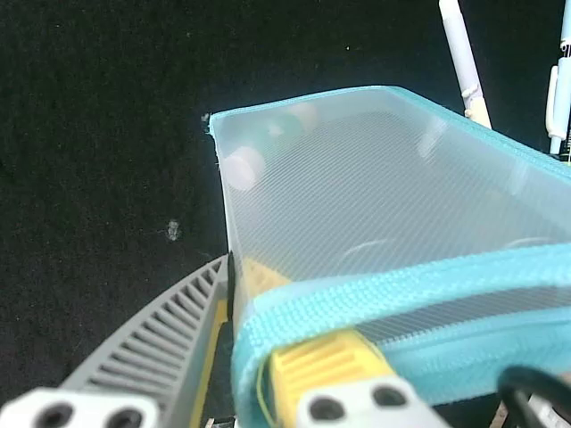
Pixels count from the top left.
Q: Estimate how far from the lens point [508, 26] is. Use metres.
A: 0.280 metres
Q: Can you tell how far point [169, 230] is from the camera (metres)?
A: 0.286 metres
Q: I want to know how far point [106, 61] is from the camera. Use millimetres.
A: 282 millimetres
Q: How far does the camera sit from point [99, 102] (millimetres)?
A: 283 millimetres
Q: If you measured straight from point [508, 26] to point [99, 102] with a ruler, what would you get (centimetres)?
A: 28.7 centimetres
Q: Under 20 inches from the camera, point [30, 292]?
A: yes
